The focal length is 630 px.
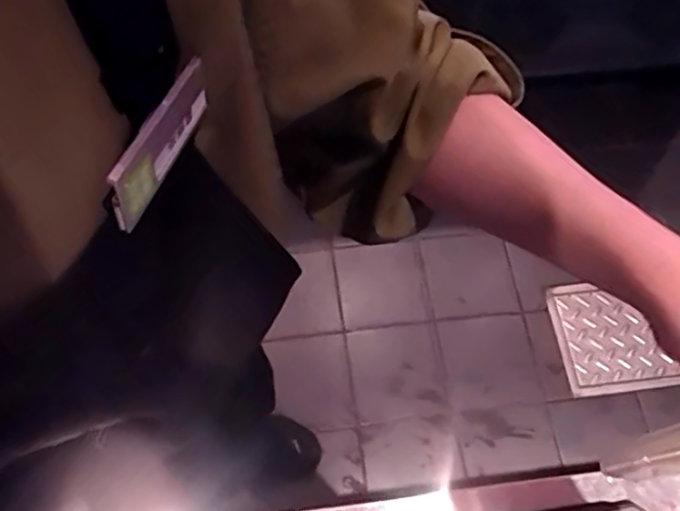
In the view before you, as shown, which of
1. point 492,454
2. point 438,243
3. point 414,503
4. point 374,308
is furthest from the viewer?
point 438,243

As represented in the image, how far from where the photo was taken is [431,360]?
4.335 ft

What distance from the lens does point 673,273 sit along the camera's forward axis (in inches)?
9.49

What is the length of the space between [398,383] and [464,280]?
316 mm

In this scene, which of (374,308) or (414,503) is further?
(374,308)

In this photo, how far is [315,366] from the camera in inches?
52.02

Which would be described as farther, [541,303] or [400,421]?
[541,303]

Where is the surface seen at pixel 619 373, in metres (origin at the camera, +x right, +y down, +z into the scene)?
(0.587, 0.249, 1.324)

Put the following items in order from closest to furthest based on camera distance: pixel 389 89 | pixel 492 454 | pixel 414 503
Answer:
pixel 389 89, pixel 414 503, pixel 492 454

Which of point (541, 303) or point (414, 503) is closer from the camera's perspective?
point (414, 503)

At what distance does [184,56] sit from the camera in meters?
0.230

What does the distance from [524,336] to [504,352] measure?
61mm

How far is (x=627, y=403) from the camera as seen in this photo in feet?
4.206

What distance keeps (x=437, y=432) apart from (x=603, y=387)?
0.371 m

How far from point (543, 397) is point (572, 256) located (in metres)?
1.167

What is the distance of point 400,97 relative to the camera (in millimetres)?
306

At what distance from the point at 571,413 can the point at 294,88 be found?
47.73 inches

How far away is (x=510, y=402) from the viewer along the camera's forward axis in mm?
1413

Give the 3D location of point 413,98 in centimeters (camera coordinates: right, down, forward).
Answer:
(3.6, -7.7, 31.1)

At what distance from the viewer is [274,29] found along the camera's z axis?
0.261m

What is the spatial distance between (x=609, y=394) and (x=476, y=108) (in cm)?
115.9

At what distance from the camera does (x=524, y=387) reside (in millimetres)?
1393

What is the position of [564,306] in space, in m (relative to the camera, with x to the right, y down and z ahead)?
(0.493, 0.112, 1.382)
